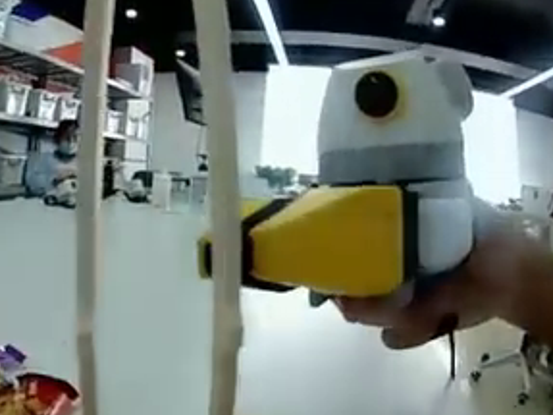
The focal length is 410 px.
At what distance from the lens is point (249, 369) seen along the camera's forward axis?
26.5 centimetres

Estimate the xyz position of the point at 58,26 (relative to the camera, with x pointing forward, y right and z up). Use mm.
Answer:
(3388, -2029, 1909)

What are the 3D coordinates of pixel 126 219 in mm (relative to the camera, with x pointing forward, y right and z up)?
(995, -384, -27)

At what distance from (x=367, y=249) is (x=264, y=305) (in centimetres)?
33.6

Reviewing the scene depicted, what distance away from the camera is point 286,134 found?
5301mm

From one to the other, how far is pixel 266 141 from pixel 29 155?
312.8 cm

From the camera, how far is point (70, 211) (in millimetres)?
1065

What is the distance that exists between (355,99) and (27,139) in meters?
3.670

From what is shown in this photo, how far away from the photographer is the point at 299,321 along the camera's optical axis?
38.4cm

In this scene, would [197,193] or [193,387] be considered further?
[197,193]

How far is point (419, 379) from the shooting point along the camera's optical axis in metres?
0.279

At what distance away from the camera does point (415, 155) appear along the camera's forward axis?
180mm

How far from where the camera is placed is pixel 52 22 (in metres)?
3.293

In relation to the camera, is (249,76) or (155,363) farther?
(249,76)

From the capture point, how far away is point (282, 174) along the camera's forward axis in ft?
14.134

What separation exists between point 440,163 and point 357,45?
17.404ft

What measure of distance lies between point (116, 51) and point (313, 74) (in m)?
2.598

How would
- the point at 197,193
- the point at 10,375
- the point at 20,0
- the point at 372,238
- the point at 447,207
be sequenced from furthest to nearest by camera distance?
1. the point at 20,0
2. the point at 197,193
3. the point at 10,375
4. the point at 447,207
5. the point at 372,238

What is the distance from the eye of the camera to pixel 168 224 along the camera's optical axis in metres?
0.953

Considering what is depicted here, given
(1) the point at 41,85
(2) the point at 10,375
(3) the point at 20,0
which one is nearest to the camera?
(2) the point at 10,375

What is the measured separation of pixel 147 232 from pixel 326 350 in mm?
592

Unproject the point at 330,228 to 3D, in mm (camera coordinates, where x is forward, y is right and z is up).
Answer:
(91, 12, -4)

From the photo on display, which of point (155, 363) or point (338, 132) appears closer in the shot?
point (338, 132)
